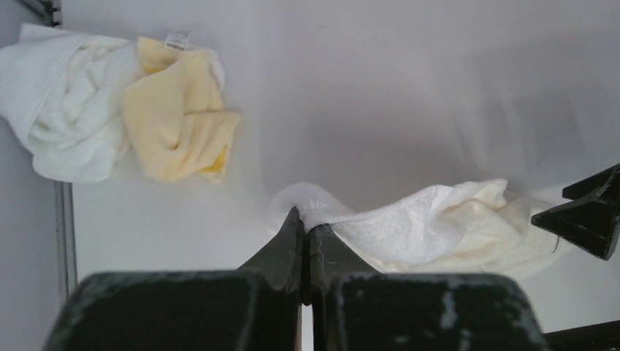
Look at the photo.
what depth is the spot at pixel (277,30) at
Use mm.
522 millimeters or so.
Distance of the spot at pixel (516,28) from camera < 300 millimeters? True or false?
false
Please report the distance between the lens and the spot at pixel (4,251). Use mm.
Depth: 441 millimeters.
Distance from the spot at pixel (367,178) to the spot at pixel (576,53), in mm?
They're about 386 millimeters apart.
Check whether the distance from the camera to the spot at pixel (576,53) exceeds 1100 millimeters. True or false?
false
Is the gap between the camera and the spot at pixel (524,202) smaller than 300 millimeters? True or false?
false
Please compute the straight-line distance between the spot at pixel (202,232) and the spot at pixel (516,28). Use mm.
The distance is about 592 millimeters.
Work out how far the spot at pixel (367,178) is from the camera's viewpoint. Use mm.
The depth is 473 millimeters.
